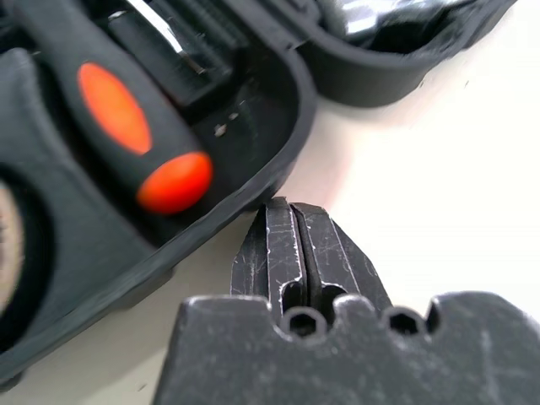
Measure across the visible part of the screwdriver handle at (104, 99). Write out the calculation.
True span ≈ 2.4 cm
Opposite edges: (77, 120), (143, 71)
Apparent span = √((143 - 77)² + (120 - 71)²) = 82 px
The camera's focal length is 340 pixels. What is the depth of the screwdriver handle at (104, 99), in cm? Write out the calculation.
Depth = focal length · true span / apparent span = 340 · 2.4 / 82 = 10.0 cm
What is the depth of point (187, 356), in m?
0.04
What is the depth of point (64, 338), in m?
0.07
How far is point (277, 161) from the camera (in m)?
0.08
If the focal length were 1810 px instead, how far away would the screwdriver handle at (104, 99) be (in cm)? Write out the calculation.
Depth = focal length · true span / apparent span = 1810 · 2.4 / 82 = 53.0 cm
